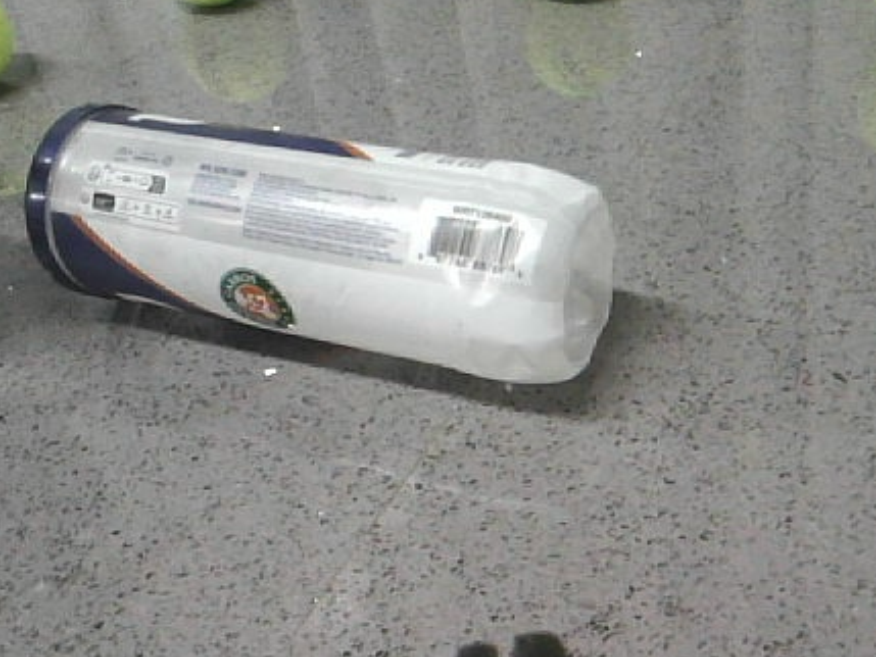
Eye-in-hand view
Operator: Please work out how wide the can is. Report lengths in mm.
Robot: 69
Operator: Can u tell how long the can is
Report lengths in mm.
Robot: 222
